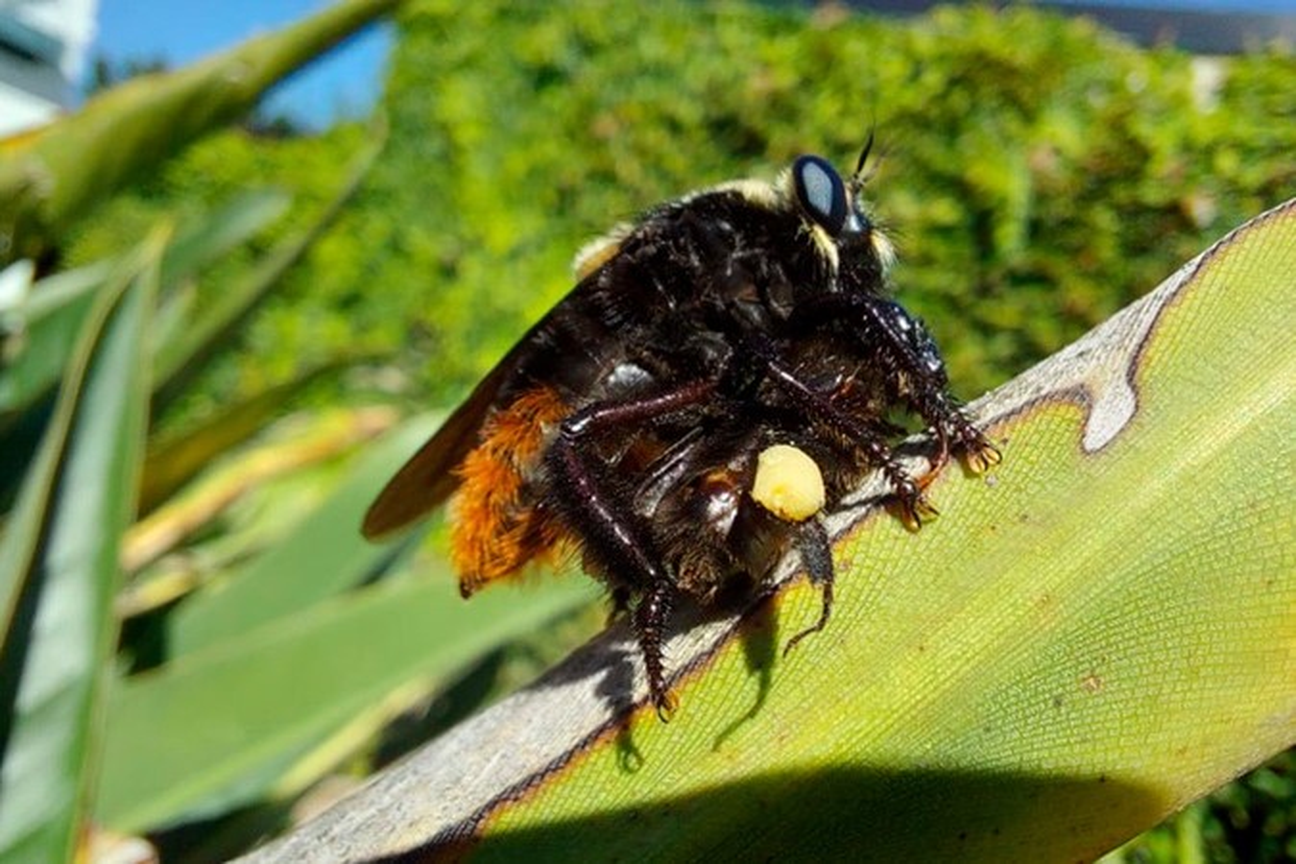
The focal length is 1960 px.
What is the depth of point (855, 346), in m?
0.078
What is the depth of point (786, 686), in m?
0.064
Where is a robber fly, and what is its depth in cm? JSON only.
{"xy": [692, 402], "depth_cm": 7.9}
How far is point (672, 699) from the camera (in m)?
0.066
